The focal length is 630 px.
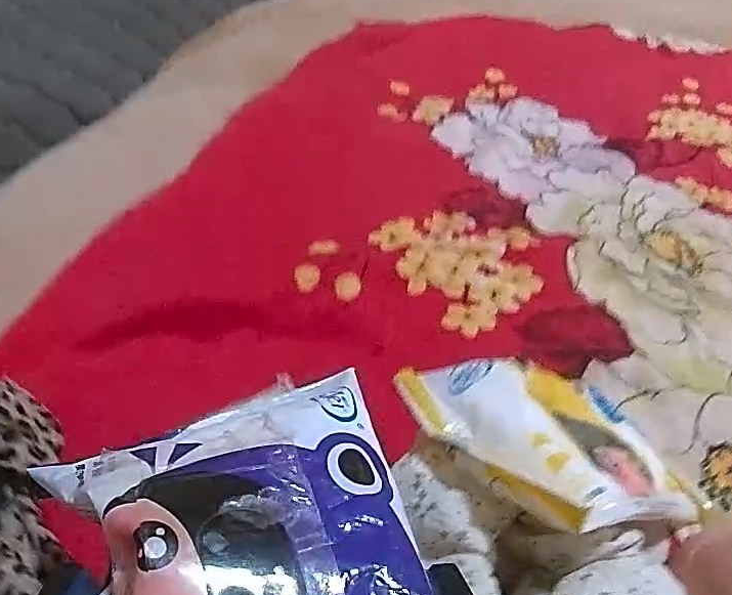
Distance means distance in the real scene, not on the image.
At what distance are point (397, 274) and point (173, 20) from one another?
25.36 inches

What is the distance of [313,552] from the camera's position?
0.099 m

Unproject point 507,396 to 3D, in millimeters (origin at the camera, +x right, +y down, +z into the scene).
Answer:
(40, 27, 175)

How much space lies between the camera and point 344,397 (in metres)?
0.136

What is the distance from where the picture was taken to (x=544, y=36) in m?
0.594

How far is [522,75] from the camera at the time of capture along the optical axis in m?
0.525

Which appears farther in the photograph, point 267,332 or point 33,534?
point 267,332

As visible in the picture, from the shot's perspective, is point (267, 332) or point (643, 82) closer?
point (267, 332)

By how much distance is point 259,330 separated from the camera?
0.965ft

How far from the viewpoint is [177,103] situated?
0.589 metres

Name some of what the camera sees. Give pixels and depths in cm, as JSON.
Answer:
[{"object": "floral plush toy", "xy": [580, 590], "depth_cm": 14.1}, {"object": "yellow-white pouch", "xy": [540, 447], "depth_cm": 16.1}]

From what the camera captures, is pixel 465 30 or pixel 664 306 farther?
pixel 465 30

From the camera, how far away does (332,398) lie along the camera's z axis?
5.24 inches

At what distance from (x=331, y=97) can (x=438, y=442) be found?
0.403m

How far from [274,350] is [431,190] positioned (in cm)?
15.7

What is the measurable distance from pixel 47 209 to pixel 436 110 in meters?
0.312

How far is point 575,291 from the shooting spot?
300 mm

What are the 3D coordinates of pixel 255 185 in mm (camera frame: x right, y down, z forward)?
(-69, -73, 398)
